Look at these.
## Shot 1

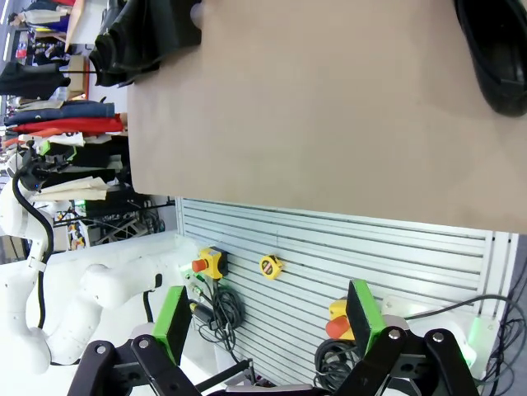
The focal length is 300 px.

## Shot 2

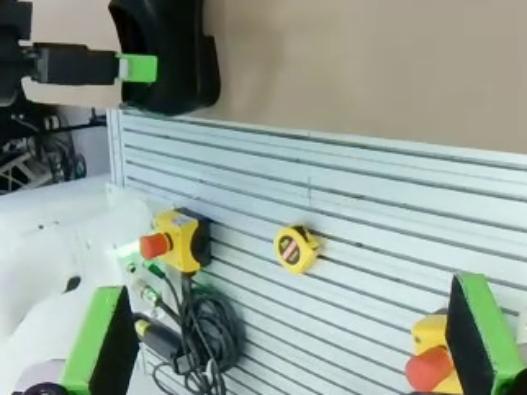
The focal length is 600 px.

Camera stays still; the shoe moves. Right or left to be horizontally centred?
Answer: Right
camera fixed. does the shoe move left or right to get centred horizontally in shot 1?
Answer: Left
